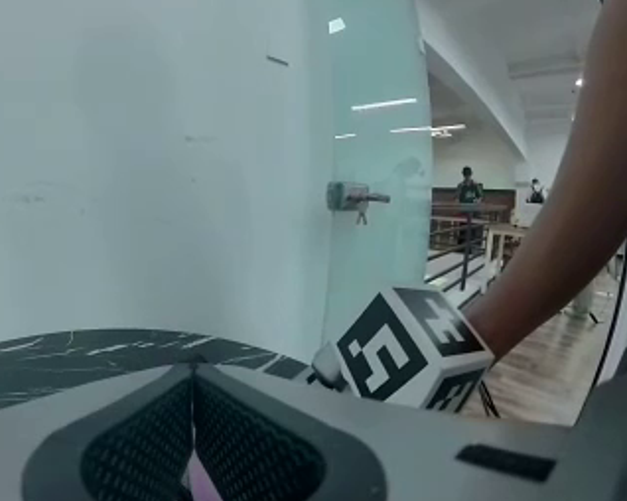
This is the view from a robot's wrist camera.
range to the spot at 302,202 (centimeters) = 97.5
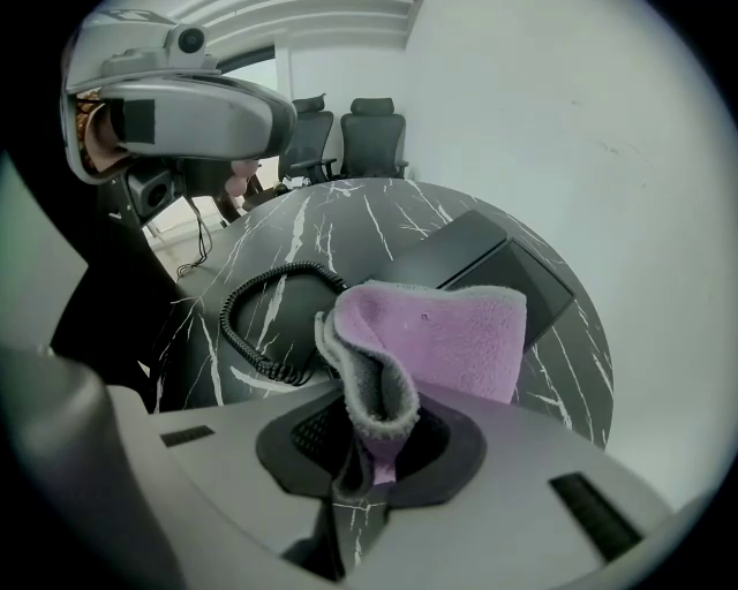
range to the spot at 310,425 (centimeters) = 6.0
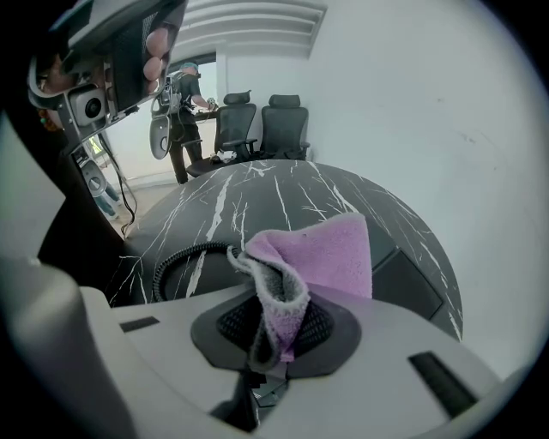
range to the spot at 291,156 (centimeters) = 122.4
